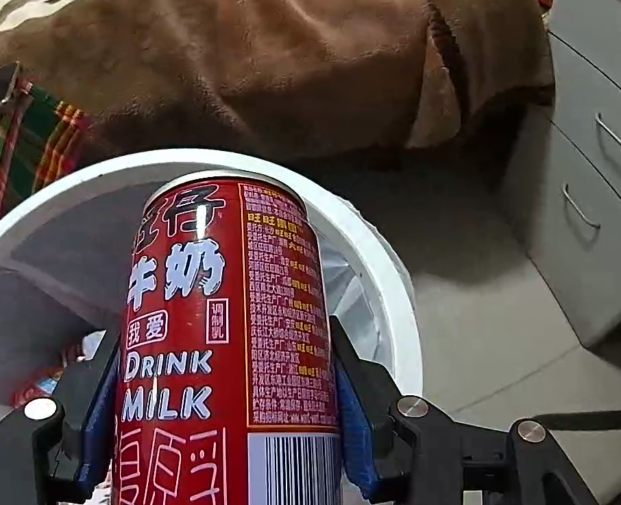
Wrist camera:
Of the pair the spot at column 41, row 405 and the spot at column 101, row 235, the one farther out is the spot at column 101, row 235.
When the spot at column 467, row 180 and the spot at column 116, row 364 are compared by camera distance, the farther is the spot at column 467, row 180.
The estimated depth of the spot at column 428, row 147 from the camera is 23 in.
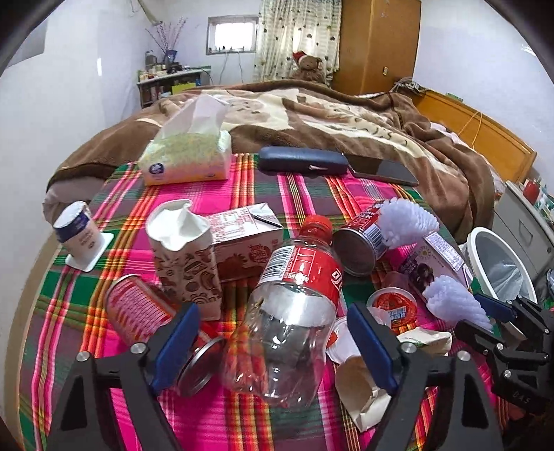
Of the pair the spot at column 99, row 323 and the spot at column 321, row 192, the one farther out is the spot at column 321, row 192.
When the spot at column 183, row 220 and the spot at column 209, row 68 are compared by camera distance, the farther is the spot at column 209, row 68.
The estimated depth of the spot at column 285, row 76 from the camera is 81 in.
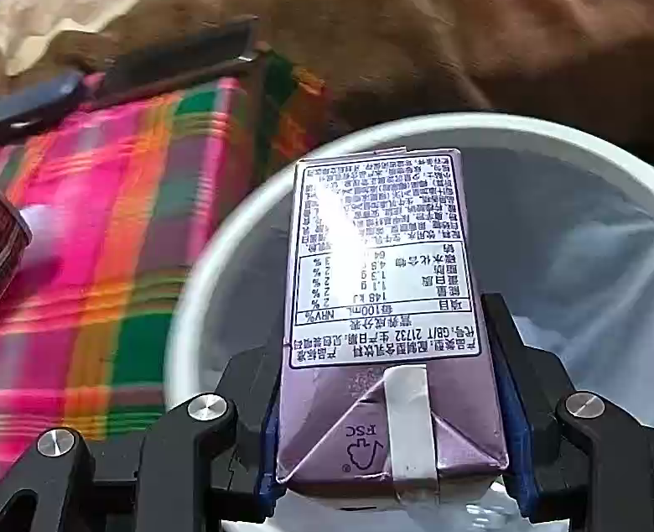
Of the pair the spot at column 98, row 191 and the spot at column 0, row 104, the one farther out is the spot at column 0, row 104.
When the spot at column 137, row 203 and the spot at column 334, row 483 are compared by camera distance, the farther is the spot at column 137, row 203.
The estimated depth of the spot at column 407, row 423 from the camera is 3 in.
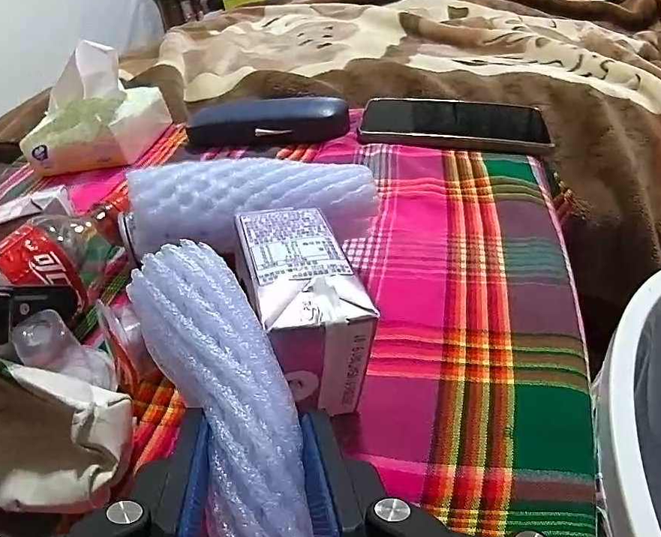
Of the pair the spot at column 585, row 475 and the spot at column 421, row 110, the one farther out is the spot at column 421, row 110.
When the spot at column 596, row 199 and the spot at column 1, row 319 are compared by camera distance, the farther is the spot at column 596, row 199.
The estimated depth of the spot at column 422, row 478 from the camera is 6 in.
